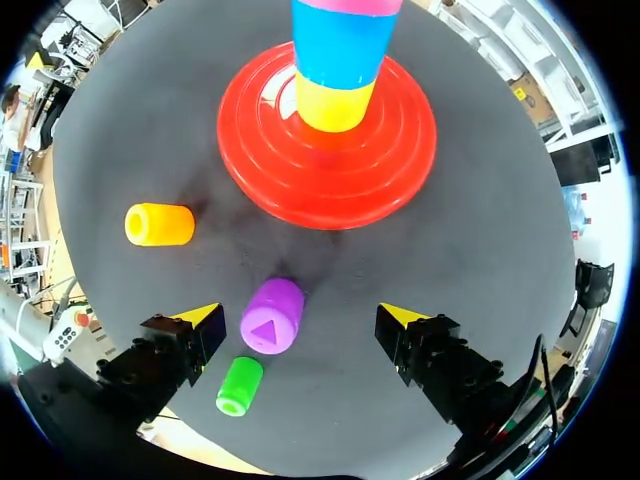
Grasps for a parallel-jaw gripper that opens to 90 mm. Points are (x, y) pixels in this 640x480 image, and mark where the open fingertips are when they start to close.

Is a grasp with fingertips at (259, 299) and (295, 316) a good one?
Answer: No

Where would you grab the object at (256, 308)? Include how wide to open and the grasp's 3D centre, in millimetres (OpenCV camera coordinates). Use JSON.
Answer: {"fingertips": [[240, 289], [314, 324]], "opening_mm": 53, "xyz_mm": [-20, 47, 128]}

